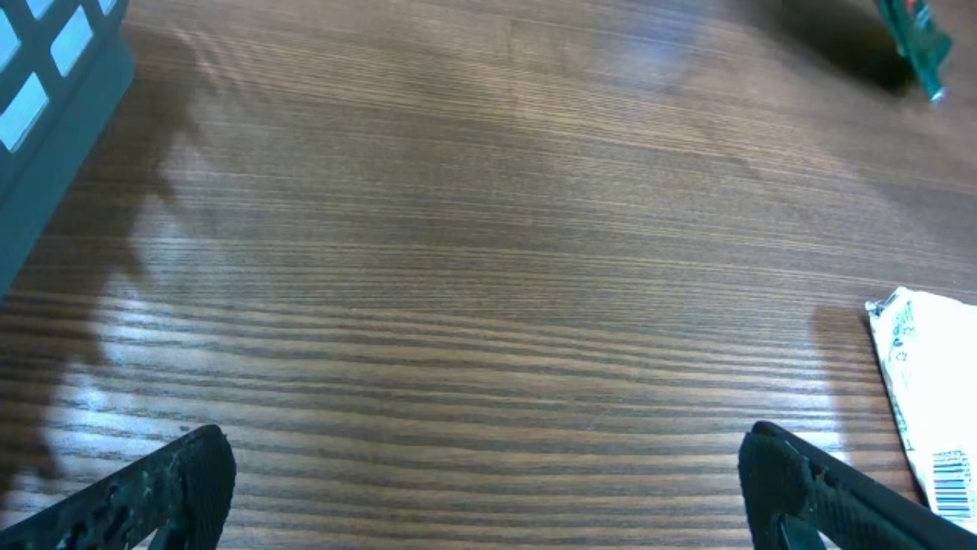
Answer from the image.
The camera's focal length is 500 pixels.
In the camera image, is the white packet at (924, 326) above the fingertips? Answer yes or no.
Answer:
Yes.
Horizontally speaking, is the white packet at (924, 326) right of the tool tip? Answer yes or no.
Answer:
yes
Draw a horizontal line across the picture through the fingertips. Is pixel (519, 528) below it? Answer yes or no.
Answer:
Yes.
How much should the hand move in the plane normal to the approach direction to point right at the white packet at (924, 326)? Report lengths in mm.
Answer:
215 mm to the right and 57 mm down.
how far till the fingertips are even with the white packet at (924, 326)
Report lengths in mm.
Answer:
Approximately 137 mm.
